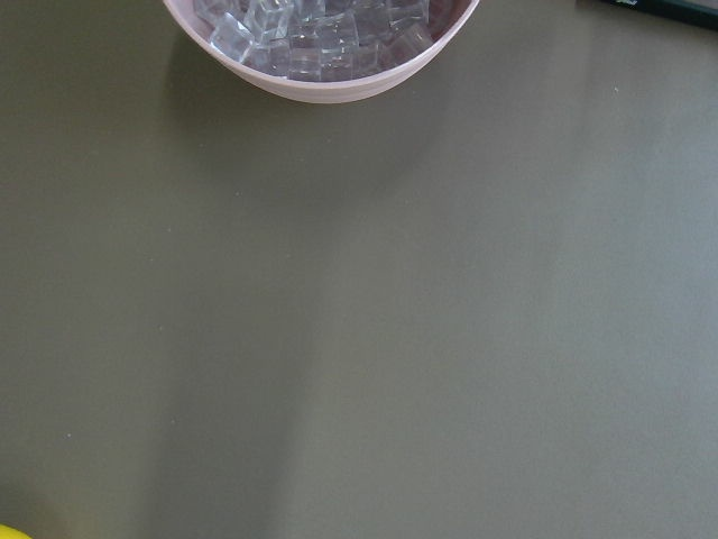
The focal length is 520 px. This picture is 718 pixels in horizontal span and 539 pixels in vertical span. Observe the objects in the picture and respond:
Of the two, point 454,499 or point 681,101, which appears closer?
point 454,499

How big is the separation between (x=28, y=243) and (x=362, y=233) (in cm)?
23.9

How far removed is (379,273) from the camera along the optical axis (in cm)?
37.1

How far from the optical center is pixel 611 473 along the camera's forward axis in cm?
36.2

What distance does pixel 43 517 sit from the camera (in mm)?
356

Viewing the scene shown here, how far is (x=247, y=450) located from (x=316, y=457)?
4.9 cm

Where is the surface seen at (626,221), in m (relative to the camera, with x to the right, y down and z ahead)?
(0.193, -0.033, 0.376)

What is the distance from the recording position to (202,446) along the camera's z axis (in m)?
0.361

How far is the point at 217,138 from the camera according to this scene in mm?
377

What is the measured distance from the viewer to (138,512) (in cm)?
35.7

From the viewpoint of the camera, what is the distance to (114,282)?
369 millimetres

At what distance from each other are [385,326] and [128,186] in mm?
210

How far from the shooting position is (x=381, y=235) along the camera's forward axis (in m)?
0.373

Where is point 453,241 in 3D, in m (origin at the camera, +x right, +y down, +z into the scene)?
(0.067, -0.019, 0.374)

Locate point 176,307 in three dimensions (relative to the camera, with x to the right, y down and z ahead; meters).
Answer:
(-0.130, 0.028, 0.368)

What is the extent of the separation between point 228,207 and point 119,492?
21.2cm

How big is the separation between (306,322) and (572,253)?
197 mm

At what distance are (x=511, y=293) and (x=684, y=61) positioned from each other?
0.719 ft

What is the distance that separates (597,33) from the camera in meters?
0.386
